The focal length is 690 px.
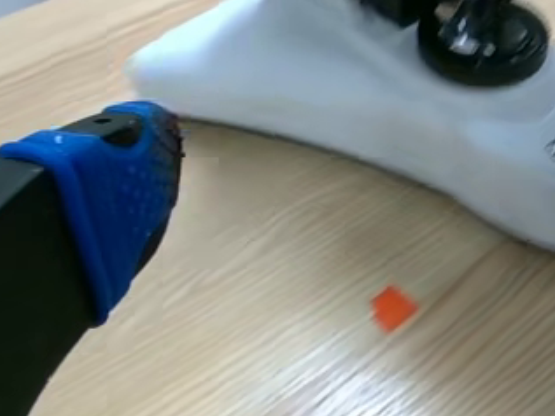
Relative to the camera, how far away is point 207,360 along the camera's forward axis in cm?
32.6

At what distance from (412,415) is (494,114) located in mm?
137

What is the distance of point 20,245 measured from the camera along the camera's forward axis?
0.087m

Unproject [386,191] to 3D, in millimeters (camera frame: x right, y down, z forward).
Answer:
(59, -9, 370)

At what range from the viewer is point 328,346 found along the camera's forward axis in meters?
0.319

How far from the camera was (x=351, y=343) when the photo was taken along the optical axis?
0.317 m

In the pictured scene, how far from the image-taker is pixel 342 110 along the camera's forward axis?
0.352 m

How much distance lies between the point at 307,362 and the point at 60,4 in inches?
14.81

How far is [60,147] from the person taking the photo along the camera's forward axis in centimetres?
9.3

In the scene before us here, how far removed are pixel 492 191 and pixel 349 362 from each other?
102 mm

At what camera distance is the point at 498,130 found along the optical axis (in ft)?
0.990

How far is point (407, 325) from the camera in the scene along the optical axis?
1.041 ft

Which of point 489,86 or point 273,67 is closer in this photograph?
point 489,86

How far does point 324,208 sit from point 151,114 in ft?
0.876

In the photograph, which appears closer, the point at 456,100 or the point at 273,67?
the point at 456,100

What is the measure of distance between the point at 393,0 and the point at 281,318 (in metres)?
0.157

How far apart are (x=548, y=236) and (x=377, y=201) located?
95 millimetres

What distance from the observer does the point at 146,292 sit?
1.169 ft

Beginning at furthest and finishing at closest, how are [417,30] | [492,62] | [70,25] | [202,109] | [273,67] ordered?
[70,25], [202,109], [273,67], [417,30], [492,62]

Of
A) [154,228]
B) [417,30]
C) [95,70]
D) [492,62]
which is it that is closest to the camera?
[154,228]

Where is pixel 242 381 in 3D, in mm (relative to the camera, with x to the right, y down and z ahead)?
(-14, 76, 316)

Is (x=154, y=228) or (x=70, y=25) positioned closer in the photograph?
(x=154, y=228)

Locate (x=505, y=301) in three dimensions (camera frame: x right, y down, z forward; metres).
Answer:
(0.106, 0.044, 0.315)
